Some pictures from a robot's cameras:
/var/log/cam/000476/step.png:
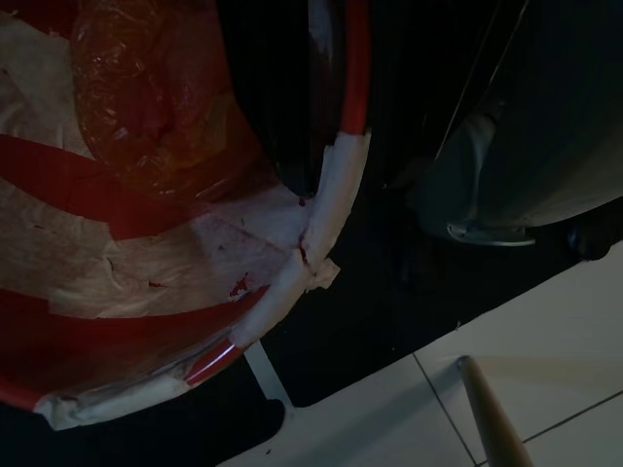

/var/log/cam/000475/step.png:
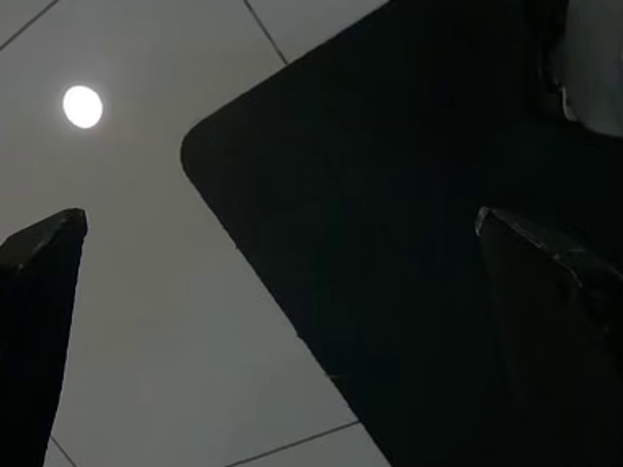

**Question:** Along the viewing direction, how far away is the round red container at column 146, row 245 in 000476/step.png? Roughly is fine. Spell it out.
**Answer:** fifteen centimetres

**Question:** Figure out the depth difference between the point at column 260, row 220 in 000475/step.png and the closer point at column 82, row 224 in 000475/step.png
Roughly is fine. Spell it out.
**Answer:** sixty-two centimetres

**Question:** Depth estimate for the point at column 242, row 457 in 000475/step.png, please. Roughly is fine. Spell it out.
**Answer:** ninety-one centimetres

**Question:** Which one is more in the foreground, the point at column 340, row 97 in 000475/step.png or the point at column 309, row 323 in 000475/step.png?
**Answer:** the point at column 340, row 97 in 000475/step.png

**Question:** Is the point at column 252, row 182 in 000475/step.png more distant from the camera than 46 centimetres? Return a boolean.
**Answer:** true

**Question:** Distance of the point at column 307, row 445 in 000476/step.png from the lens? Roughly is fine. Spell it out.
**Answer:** sixty-four centimetres

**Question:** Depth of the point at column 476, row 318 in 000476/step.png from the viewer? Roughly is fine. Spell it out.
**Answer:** sixty-six centimetres

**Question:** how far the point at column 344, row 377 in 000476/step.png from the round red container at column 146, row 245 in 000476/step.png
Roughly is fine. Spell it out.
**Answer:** fifty-six centimetres

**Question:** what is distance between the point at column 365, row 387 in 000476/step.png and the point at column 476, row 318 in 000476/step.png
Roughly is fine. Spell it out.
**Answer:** twenty-two centimetres

